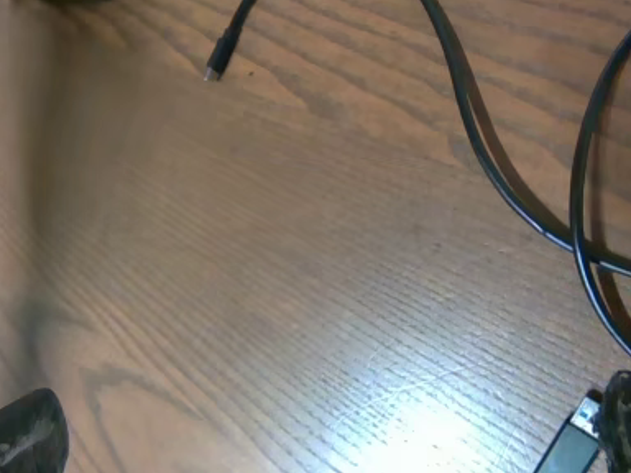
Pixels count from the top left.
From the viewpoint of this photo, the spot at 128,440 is 33 centimeters away.
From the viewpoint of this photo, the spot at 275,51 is 29 centimeters away.
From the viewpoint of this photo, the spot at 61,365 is 37 centimeters away.
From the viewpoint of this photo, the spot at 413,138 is 25 centimeters away.
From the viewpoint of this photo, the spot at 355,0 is 27 centimeters away.
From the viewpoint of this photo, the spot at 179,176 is 32 centimeters away.
